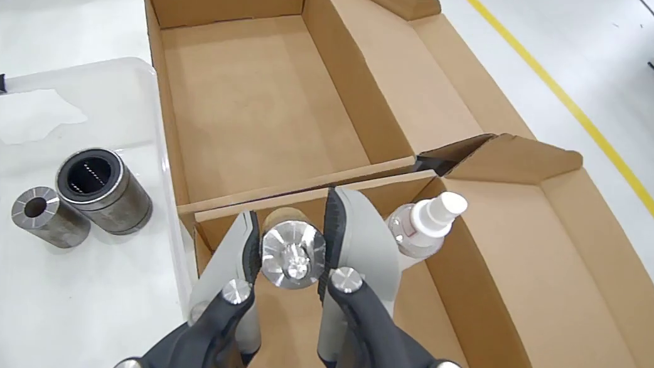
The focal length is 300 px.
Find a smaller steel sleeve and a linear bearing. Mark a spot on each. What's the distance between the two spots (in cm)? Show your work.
Smaller steel sleeve: at (49, 219), depth ≈ 23.1 cm
Linear bearing: at (105, 199), depth ≈ 22.5 cm
Gap in the image plane ≈ 5.4 cm
Depth gap = 23.1 − 22.5 = 0.6 cm
Straight-line distance = √(gap in the image plane² + depth gap²) = √(5.4² + 0.6²) = 5.4 cm
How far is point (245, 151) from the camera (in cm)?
33.1
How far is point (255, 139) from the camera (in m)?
0.34
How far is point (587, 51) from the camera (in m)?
1.73
